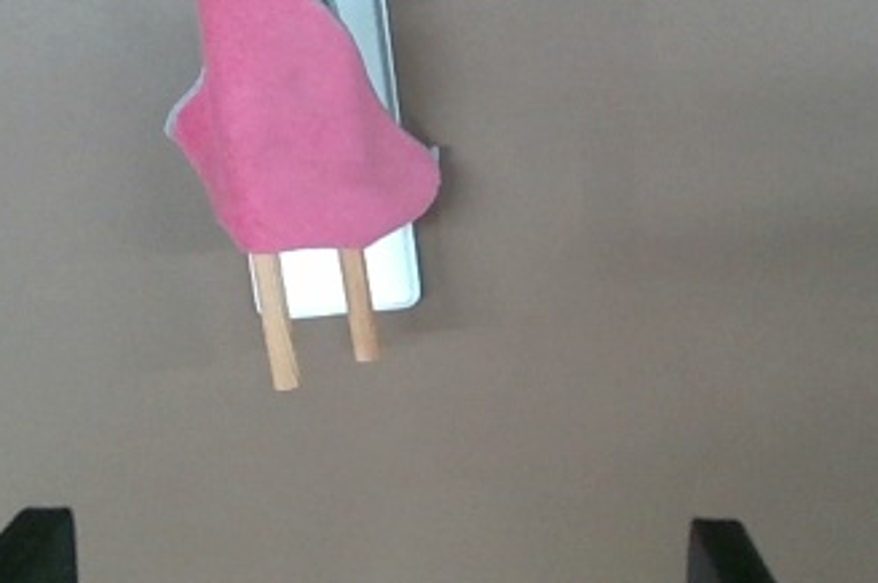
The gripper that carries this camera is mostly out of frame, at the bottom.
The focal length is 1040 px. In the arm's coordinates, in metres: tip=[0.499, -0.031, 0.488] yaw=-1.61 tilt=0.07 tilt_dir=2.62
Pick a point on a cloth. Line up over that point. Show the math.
Cloth: at (290, 140)
Where the gripper would land: (460, 163)
Error right in the image ≈ -0.082 m
Error up in the image ≈ 0.031 m
Image right, in the arm's axes = (cos(yaw), sin(yaw)) = (cos(-1.61), sin(-1.61)) = (-0.039, -0.999)
Image up, in the arm's axes = (-sin(yaw), cos(yaw)) = (0.999, -0.039)
Move = error right × image right + error up × image up = -0.082 × (-0.039, -0.999) + 0.031 × (0.999, -0.039) = (0.034, 0.081) m
New position = tip + move = (0.499, -0.031) + (0.034, 0.081) = (0.533, 0.050) m
Distance to move = √(0.034² + 0.081²) = 0.088 m
Lined up to begin with (within 0.02 m)? 0.088 ≥ 0.02, so no
